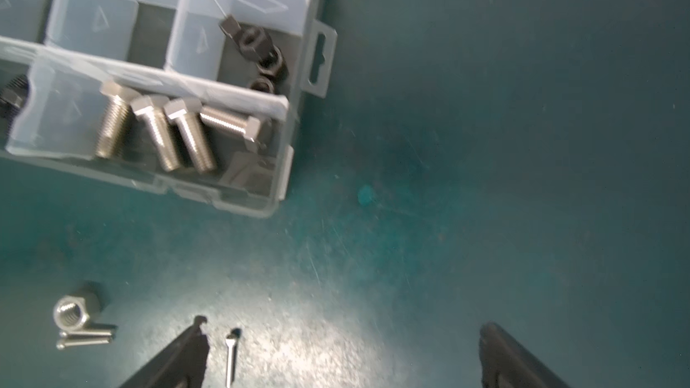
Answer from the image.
Input: How far away from the fingertips is the short screw seen at [250, 128]?
Output: 144 millimetres
Input: Forward distance along the tool axis, fingertips to the thin silver screw seen at [148, 105]?
Output: 136 millimetres
Input: Do we move right or left to line up with the thin silver screw seen at [148, 105]?
Output: left
Input: In this camera frame, is the thin silver screw seen at [148, 105] above or below where the gripper is pointing, i.e. should it move up or down?
Output: up
